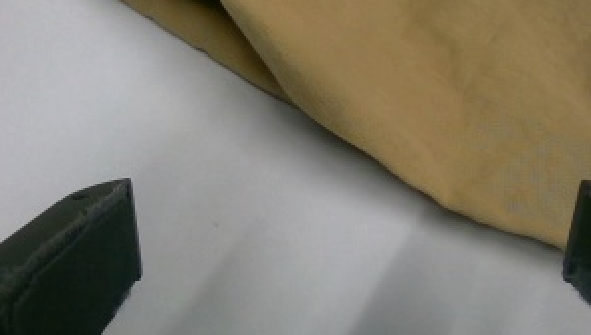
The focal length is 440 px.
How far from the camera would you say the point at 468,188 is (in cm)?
14.3

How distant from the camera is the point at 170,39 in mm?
169

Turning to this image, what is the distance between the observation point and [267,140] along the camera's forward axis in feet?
0.49

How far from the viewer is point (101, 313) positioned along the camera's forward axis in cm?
7.6

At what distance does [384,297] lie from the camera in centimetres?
12.7

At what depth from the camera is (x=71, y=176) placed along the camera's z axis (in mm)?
137

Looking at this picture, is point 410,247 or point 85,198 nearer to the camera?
point 85,198

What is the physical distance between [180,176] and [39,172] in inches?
1.65

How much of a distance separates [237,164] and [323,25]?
0.203ft

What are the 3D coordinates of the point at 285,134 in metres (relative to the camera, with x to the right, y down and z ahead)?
(-0.003, -0.012, 0.152)

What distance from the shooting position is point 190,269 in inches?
4.97

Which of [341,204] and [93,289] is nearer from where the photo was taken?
[93,289]

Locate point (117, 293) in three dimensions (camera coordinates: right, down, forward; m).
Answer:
(-0.032, 0.023, 0.081)

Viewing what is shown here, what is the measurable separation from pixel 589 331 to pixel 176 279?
124 mm

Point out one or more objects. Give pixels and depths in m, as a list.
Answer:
- white table (89,75): 0.156 m

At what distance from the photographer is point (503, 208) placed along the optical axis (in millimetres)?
141

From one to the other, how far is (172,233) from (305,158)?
0.05 m

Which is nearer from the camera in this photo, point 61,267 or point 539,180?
point 61,267
